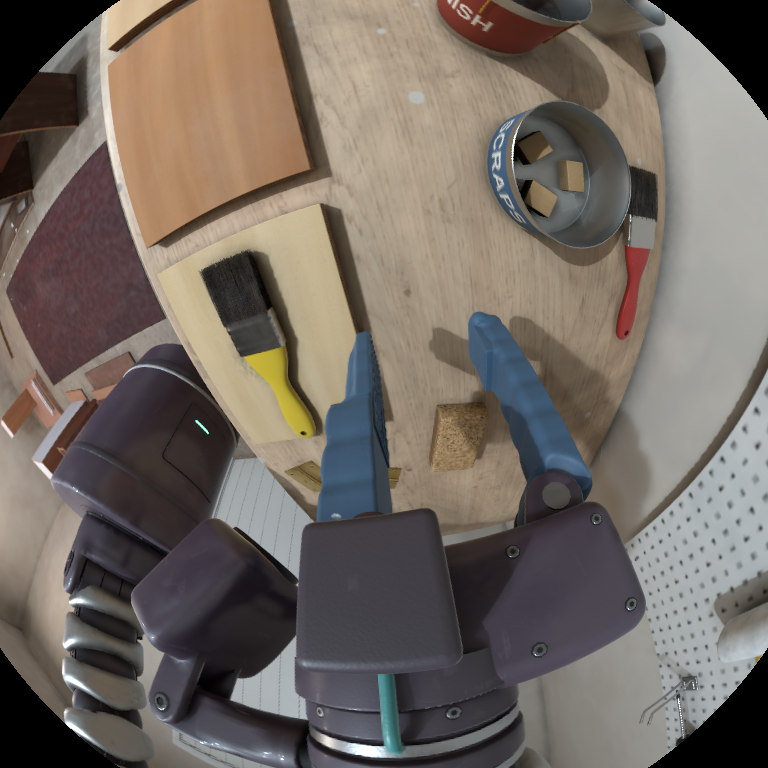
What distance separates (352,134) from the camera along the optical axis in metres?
0.162

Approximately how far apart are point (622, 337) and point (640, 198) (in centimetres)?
18.1

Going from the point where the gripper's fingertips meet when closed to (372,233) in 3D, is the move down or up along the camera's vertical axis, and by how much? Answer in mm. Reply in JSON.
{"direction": "up", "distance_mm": 106}

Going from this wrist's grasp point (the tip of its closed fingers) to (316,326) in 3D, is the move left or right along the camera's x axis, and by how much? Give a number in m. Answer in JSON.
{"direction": "left", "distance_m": 0.057}

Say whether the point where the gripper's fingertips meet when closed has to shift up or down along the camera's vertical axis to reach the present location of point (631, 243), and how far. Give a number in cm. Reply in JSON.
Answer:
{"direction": "up", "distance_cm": 13.1}

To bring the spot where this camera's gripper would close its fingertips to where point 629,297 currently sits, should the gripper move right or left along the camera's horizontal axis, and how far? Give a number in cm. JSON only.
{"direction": "right", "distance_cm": 30.4}

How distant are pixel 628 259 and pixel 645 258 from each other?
0.097 feet

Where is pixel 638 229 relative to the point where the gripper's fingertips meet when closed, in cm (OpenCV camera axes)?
(28.4, -14.5, -2.0)

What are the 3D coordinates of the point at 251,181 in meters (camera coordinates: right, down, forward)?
(-0.106, -0.162, 0.166)

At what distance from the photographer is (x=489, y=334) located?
6.32 inches

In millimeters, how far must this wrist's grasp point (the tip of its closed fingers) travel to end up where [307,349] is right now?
95

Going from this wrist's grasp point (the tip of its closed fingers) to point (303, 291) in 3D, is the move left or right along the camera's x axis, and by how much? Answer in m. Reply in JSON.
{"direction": "left", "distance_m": 0.065}

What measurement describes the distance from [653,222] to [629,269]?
0.230ft

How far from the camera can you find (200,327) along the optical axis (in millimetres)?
242

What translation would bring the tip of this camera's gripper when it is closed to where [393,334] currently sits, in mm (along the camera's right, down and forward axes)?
(16, -27, 79)

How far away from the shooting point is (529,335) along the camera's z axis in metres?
0.286

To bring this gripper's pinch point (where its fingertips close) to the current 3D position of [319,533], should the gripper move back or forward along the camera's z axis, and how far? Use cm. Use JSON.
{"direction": "back", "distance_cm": 14.7}

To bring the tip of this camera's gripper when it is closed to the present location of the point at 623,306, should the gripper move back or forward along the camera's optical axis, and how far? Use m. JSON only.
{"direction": "forward", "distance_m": 0.047}

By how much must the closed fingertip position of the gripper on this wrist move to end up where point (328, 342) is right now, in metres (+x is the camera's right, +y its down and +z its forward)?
(-0.047, -0.016, 0.061)

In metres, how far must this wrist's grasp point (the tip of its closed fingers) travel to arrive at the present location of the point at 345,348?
0.074
